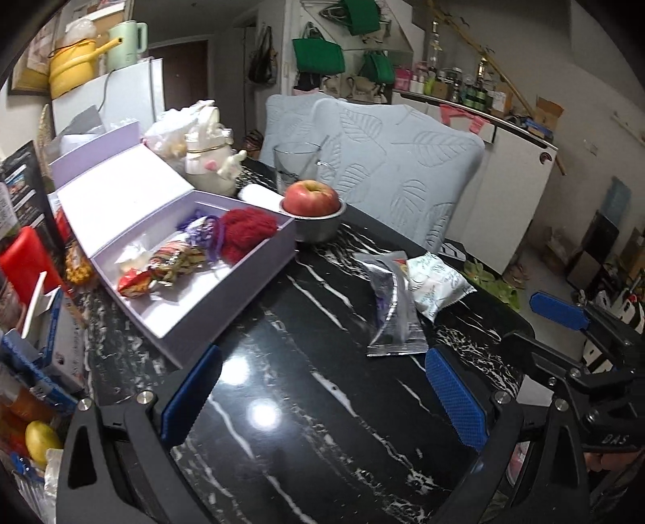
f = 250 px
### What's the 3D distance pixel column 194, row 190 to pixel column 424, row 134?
~49 centimetres

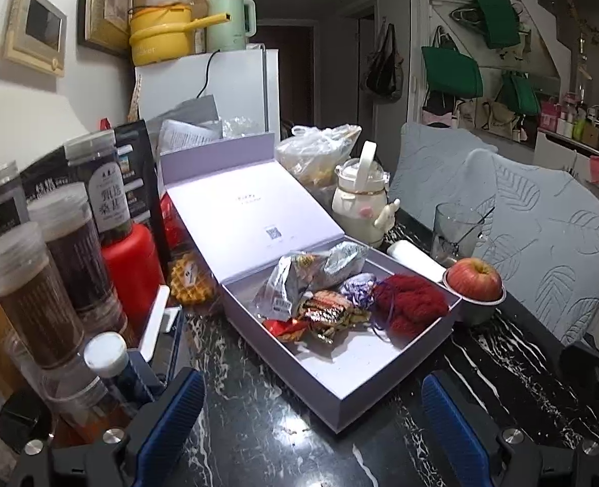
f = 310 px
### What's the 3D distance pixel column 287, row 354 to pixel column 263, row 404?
~7 centimetres

